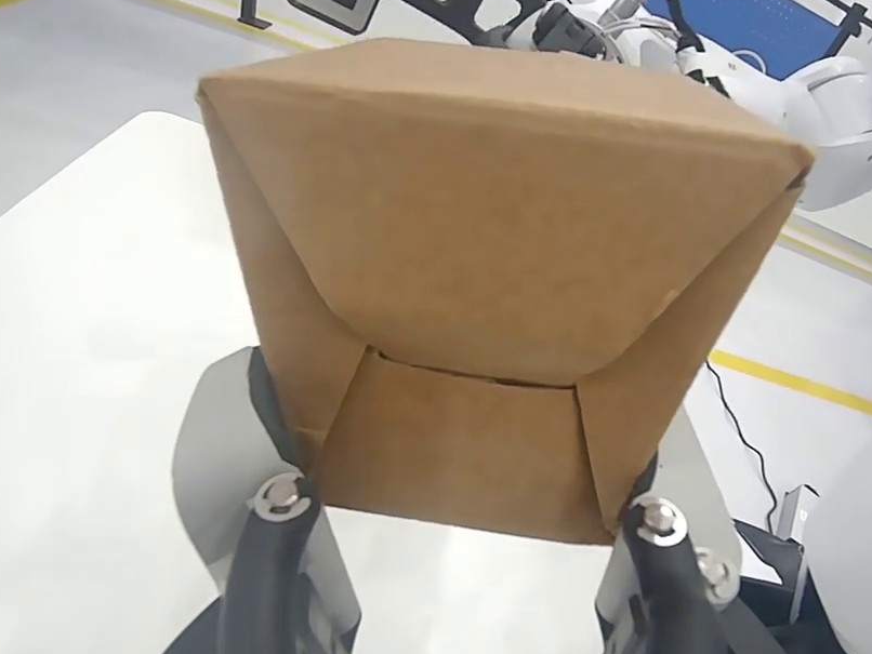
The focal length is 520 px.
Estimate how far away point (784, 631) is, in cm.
72.5
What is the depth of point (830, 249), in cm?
337.1
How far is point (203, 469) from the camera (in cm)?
8.9
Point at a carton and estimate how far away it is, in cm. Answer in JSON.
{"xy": [505, 234], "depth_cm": 7.3}
